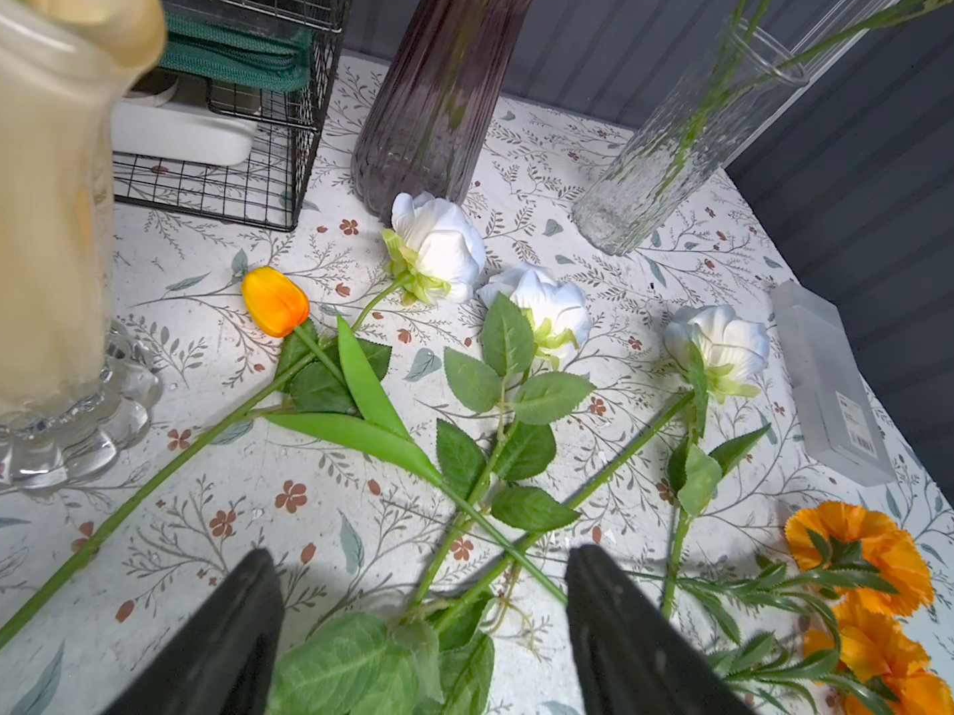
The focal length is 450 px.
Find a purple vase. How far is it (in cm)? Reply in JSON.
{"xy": [421, 138], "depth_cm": 33.1}
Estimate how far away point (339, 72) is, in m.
0.473
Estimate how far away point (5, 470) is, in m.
0.208
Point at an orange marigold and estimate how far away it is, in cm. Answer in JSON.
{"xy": [844, 521], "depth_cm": 33.2}
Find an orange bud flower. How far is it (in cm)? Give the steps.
Location: (275, 299)
Edges: (250, 272), (296, 327)
Apparent size = √((296 − 250)² + (327 − 272)²) = 72 px
Physical size ≈ 4.3 cm
Depth = focal length × physical size / apparent size = 450 × 4.3 / 72 = 26.9 cm
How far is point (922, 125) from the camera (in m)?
0.518
